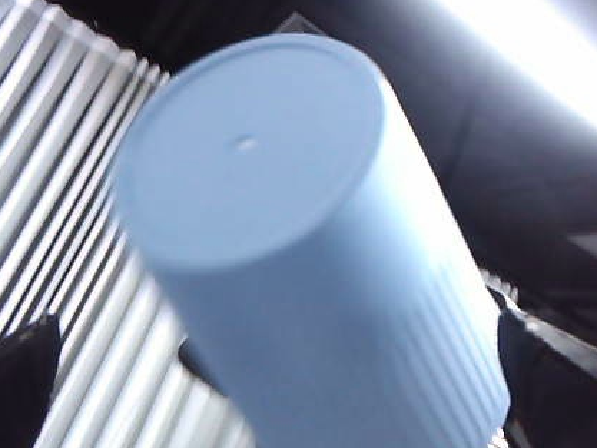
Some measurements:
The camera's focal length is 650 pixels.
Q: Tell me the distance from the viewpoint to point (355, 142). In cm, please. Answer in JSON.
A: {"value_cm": 13}
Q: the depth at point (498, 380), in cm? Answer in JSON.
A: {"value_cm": 15}
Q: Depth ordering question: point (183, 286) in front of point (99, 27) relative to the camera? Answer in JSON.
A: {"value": true}
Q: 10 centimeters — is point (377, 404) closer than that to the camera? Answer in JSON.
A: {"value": false}
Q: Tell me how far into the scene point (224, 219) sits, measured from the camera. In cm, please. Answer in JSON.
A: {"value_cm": 13}
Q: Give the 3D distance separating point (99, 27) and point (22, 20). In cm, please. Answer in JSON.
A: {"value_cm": 31}
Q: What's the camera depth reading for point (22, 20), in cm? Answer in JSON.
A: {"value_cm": 265}
